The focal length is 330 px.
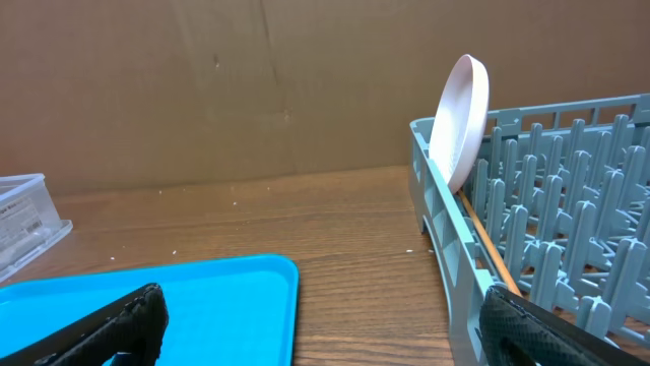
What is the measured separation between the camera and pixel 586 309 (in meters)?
0.211

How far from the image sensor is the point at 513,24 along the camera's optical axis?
507 millimetres

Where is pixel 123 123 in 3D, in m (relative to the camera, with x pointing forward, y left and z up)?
(0.650, 0.396, 0.115)

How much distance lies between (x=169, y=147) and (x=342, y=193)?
1.215 ft

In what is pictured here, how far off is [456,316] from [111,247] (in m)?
0.501

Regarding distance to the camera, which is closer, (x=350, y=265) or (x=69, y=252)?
(x=350, y=265)

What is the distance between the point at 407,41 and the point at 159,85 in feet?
1.472

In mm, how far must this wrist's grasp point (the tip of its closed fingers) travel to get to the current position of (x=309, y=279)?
292

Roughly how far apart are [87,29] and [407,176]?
2.042ft

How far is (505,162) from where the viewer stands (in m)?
0.461

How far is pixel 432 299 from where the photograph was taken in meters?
0.321

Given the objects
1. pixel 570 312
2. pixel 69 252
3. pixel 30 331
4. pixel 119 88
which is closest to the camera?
pixel 570 312

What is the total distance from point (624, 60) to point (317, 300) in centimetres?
59.6

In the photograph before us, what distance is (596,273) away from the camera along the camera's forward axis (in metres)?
0.299

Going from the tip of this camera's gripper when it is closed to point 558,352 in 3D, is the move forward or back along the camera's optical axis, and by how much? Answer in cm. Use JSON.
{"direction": "back", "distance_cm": 3.0}

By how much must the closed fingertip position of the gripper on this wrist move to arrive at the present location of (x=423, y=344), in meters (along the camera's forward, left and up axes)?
(0.183, -0.086, -0.103)

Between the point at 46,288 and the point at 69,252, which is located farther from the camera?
the point at 69,252

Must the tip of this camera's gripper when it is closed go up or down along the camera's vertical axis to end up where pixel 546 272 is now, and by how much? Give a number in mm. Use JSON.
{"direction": "down", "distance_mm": 30}

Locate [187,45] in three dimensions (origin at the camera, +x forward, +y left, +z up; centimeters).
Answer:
(56.8, 23.4, 23.6)

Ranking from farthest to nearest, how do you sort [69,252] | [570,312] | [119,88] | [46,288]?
[119,88]
[69,252]
[46,288]
[570,312]

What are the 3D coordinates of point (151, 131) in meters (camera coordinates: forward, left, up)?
(0.650, 0.338, 0.099)

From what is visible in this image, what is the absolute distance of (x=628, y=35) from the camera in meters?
0.497

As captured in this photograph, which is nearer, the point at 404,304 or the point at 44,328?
the point at 404,304

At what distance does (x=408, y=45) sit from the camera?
0.536 meters

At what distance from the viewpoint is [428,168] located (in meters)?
0.382

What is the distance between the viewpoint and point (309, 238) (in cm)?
44.9

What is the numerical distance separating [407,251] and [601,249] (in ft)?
0.609
